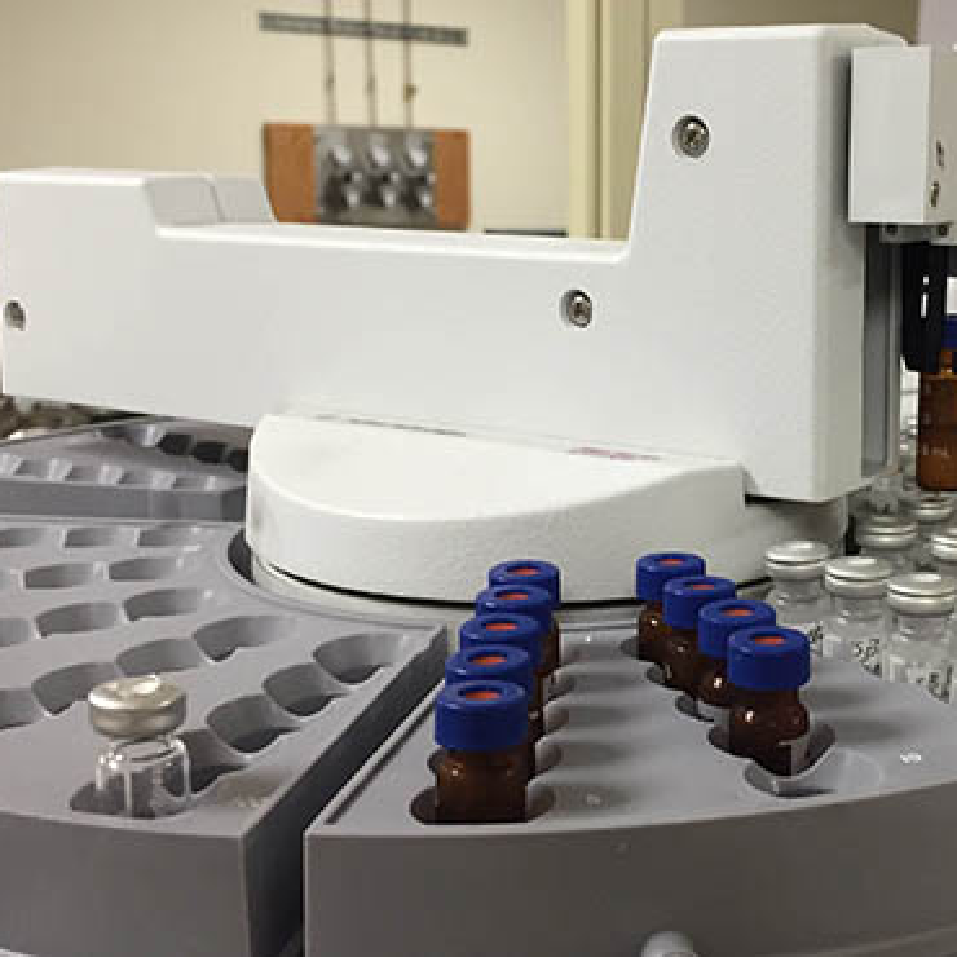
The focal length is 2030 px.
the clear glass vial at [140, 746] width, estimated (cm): 1.2
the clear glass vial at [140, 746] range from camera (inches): 10.9
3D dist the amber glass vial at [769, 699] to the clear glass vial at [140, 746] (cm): 8.6
